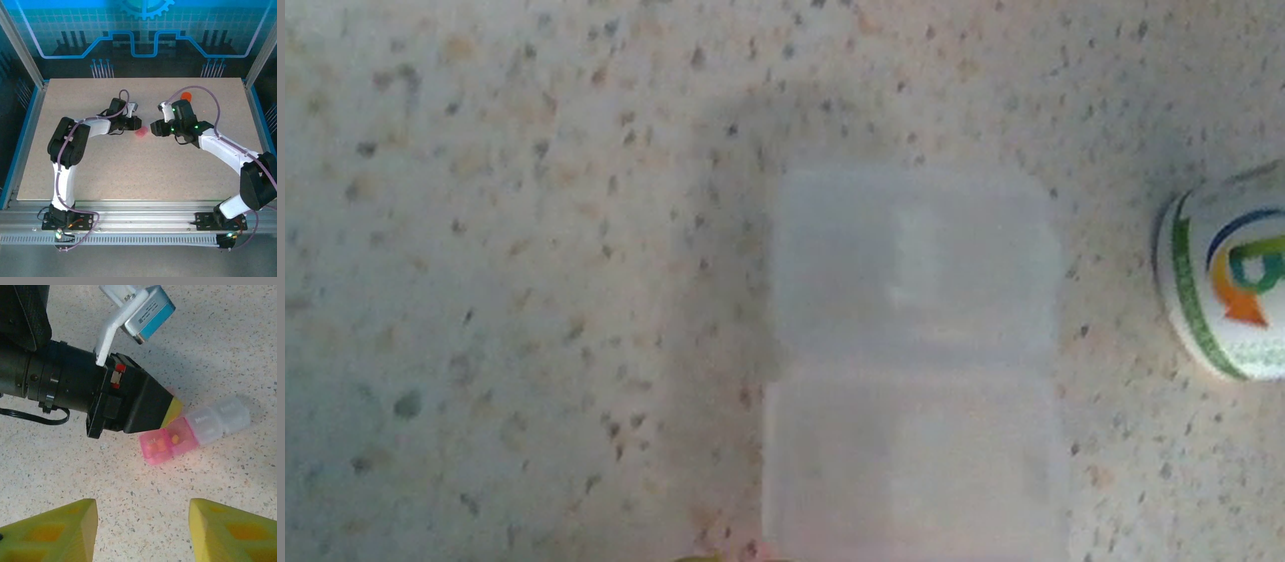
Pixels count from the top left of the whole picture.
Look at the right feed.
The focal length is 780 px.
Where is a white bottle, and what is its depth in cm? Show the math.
Position in the image: (1270, 291)
Edges: (1260, 172), (1260, 379)
Size in the image = 379 - 172 = 207 px
True size ≈ 4.8 cm
Depth = focal length · true size / size in the image = 780 · 4.8 / 207 = 18.1 cm
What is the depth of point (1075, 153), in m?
0.179
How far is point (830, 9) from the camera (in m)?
0.147
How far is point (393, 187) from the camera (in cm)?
10.1
